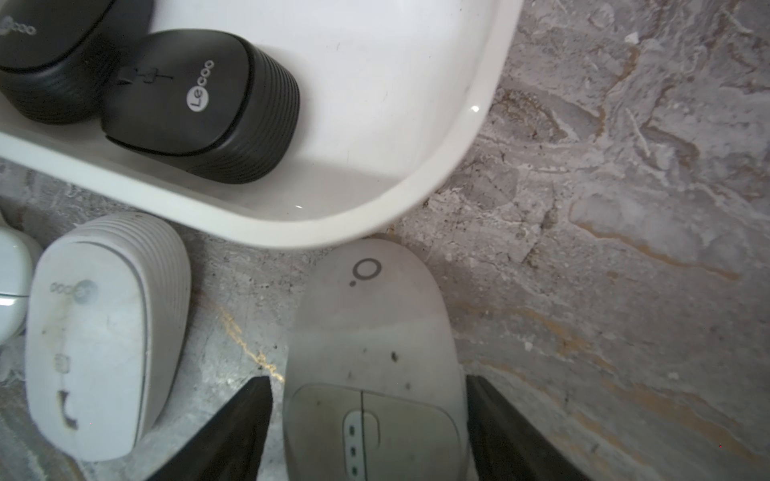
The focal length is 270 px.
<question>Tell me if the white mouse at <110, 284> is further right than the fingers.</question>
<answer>no</answer>
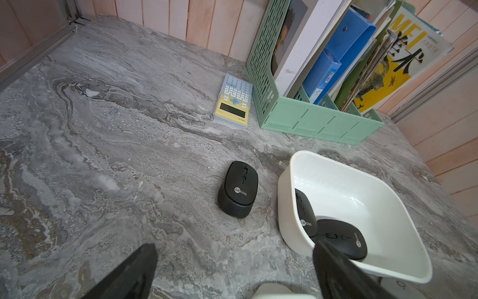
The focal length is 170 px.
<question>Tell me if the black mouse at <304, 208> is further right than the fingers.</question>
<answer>yes</answer>
